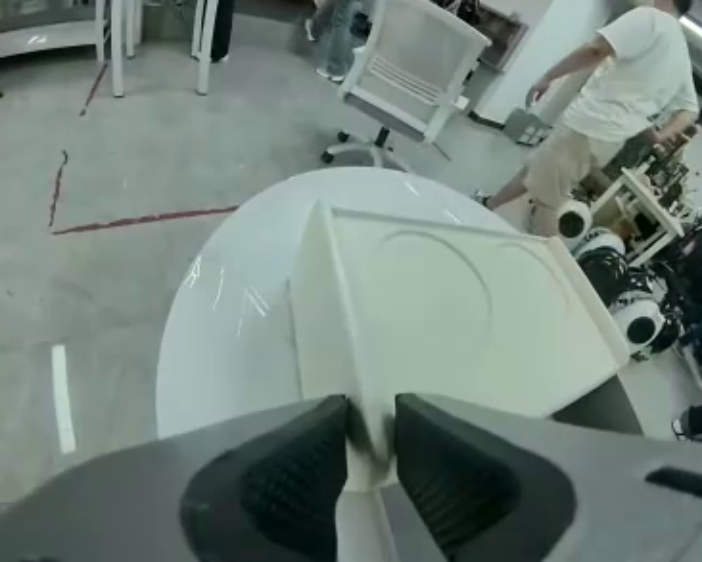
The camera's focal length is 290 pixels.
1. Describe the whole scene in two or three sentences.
A pale box-like or tray-like object rests on a round white table, with a two-jawed gripper in the foreground. Behind it is a room with a grey floor, a white office chair and some white table legs. A person in a white T-shirt and beige shorts stands on the right near a cluster of black and white equipment.
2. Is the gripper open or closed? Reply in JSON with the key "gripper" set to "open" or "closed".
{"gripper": "closed"}
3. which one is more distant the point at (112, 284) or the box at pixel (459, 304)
point at (112, 284)
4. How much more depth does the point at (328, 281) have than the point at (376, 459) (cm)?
2.7
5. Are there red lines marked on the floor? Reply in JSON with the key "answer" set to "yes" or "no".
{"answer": "yes"}
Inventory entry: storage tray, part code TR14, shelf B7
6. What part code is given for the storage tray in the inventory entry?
The part code for the storage tray is TR14.
